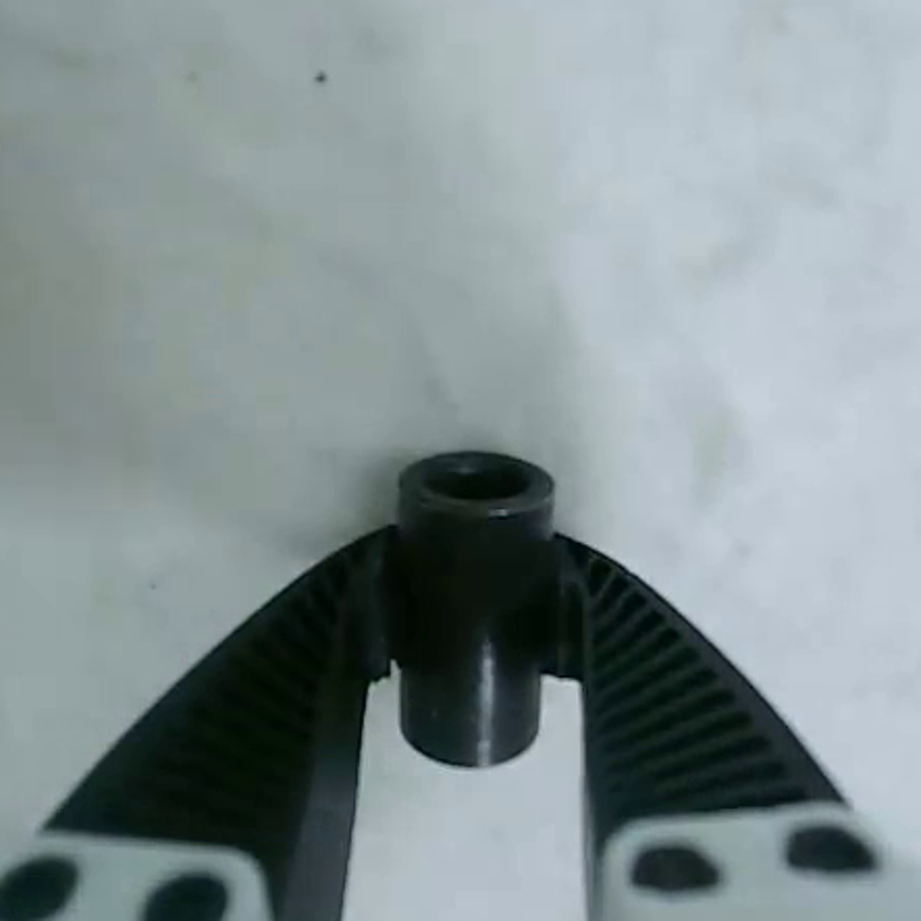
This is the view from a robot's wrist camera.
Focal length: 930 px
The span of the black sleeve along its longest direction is 4.2 centimetres.
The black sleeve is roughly 2.3 centimetres across.
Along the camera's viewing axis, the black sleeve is 11.8 centimetres out.
